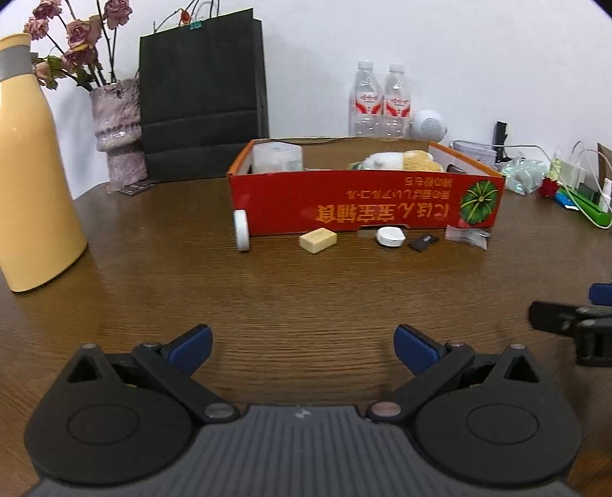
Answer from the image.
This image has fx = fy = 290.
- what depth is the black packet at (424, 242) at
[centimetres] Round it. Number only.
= 28
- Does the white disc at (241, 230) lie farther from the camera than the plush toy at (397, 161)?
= nope
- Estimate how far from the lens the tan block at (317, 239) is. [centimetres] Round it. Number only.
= 27
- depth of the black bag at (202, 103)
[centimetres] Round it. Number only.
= 44
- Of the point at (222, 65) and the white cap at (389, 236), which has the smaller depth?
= white cap at (389, 236)
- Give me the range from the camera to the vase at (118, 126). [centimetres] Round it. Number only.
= 45
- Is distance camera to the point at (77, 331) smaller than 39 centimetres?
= yep
